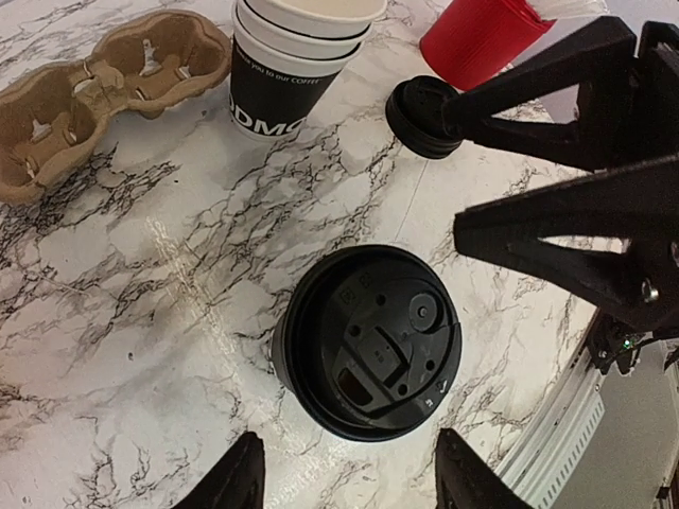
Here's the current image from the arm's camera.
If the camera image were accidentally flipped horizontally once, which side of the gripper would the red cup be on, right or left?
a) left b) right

a)

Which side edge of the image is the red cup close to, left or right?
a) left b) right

b)

